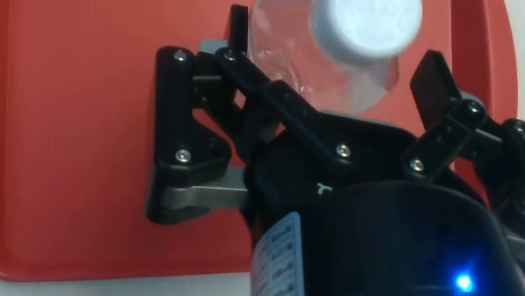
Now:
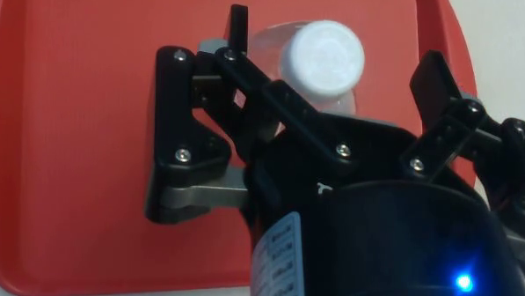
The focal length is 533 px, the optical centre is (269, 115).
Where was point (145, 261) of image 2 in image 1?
[144, 243]
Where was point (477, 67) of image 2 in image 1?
[514, 35]
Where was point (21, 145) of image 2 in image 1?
[5, 113]
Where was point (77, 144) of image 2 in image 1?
[68, 113]
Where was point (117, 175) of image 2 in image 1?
[113, 149]
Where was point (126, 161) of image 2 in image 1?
[123, 133]
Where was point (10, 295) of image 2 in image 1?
out of view
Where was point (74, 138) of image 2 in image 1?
[64, 106]
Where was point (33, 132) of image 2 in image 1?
[18, 98]
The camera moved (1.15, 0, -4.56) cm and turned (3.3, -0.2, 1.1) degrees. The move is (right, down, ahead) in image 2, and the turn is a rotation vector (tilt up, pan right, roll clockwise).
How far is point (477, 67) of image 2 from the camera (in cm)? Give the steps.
Match in image 1: (514, 35)
Lens distortion: small
Corrected for the turn = (514, 35) rotated by (-3.3, 0.2, -1.1) degrees = (513, 61)
Shift in x = 513 − 477 = 36 px
Pixels from centre = 513 − 269 = 244 px
Depth = (focal length × move right − pixels from centre × move ahead) / shift = (533 × 1.15 − 244 × (-4.56)) / 36 = (612.95 − (-1112.64)) / 36 = 1725.59 / 36 = 47.9 cm
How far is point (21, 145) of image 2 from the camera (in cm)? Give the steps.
Match in image 1: (5, 113)
Lens distortion: small
Corrected for the turn = (5, 113) rotated by (-3.3, 0.2, -1.1) degrees = (7, 149)
Shift in x = 7 − 21 = -14 px
Pixels from centre = 7 − 269 = -262 px
Depth = (focal length × move right − pixels from centre × move ahead) / shift = (533 × 1.15 − (-262) × (-4.56)) / (-14) = (612.95 − 1194.72) / (-14) = -581.77 / (-14) = 41.6 cm
